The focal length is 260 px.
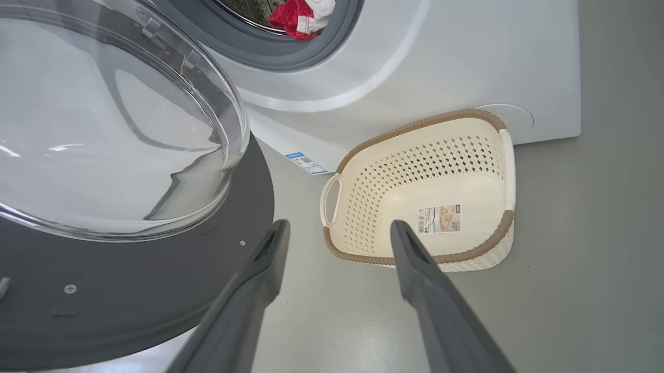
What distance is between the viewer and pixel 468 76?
32.1 centimetres

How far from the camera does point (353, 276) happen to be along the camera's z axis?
544 mm

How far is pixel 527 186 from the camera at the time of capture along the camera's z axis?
0.390m

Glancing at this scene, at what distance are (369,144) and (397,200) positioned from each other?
147mm

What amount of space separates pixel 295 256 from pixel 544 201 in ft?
1.796

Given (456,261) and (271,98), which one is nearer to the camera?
(456,261)

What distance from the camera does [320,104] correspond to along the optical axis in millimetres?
465

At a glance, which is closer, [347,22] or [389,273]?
[347,22]

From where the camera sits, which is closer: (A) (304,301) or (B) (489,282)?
(B) (489,282)

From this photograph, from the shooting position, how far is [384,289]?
1.587 feet

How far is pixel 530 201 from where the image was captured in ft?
1.242

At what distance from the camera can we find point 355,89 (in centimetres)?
41.5

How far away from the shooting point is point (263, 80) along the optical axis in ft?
1.512

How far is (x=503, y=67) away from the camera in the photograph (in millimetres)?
297

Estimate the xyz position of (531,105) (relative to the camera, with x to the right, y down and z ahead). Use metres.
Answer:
(0.271, -0.133, 0.333)

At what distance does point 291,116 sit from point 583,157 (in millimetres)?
486

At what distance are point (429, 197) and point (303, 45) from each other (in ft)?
1.147

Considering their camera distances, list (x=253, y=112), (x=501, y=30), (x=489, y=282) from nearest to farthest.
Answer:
(x=501, y=30) < (x=489, y=282) < (x=253, y=112)

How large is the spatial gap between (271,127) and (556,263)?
1.838 ft

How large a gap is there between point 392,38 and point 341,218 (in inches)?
11.68

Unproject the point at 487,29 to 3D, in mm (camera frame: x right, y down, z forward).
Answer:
(166, -187, 263)

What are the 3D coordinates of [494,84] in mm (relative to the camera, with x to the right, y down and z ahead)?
(210, -154, 320)

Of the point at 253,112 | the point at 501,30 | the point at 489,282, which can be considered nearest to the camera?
the point at 501,30
